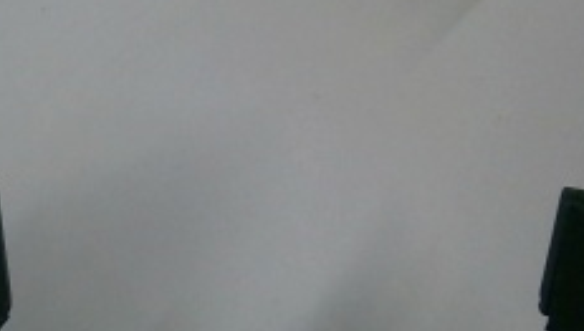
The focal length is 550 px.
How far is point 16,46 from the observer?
181 mm

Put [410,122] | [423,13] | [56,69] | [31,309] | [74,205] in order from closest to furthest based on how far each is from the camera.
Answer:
1. [31,309]
2. [74,205]
3. [56,69]
4. [410,122]
5. [423,13]

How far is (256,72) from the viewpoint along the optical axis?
20.1cm

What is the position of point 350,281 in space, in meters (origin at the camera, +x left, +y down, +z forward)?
(-0.016, 0.033, 0.157)

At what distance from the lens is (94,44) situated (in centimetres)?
19.0

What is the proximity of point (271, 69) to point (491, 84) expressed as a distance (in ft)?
0.29

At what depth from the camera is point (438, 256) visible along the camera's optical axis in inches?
6.69

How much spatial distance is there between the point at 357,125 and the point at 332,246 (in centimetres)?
5.2

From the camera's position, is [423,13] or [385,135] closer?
[385,135]

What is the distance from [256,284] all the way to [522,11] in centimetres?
19.4

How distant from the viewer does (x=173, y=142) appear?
6.77 inches

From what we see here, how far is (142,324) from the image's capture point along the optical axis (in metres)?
0.14

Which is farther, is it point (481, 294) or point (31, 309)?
point (481, 294)

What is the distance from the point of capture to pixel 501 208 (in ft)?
0.62

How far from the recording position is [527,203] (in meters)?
0.19

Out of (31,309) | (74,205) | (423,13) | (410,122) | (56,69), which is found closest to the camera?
(31,309)

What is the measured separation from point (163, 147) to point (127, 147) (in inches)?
0.43

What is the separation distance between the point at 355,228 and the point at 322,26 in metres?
0.10

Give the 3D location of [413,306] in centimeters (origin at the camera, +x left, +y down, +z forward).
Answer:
(-3.3, 3.9, 15.7)

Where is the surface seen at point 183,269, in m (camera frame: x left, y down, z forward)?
(0.030, 0.028, 0.147)

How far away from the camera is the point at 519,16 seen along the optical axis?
0.868ft

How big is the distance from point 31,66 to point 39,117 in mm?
23

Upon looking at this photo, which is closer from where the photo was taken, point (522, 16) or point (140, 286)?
point (140, 286)
